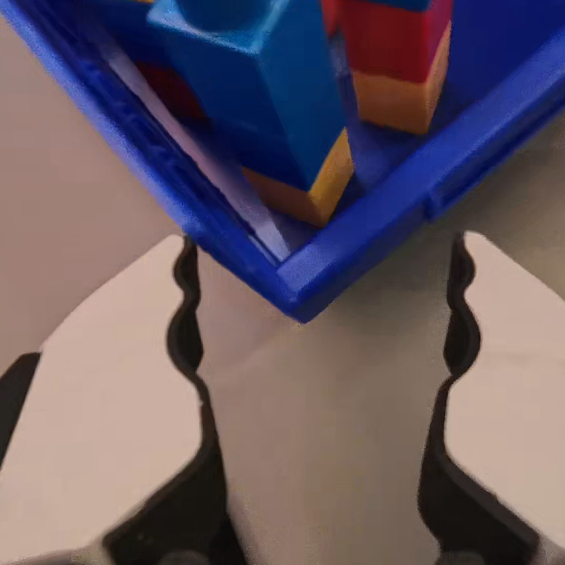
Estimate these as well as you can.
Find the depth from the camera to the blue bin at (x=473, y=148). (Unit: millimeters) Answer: 157 millimeters
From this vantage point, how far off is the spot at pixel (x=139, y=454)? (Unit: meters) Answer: 0.073 meters
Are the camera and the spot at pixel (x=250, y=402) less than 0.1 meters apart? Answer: no
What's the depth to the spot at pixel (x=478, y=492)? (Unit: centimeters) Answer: 6.5 centimeters
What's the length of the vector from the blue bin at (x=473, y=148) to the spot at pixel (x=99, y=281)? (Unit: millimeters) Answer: 178 millimeters
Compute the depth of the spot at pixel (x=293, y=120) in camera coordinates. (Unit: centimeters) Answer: 14.9 centimeters
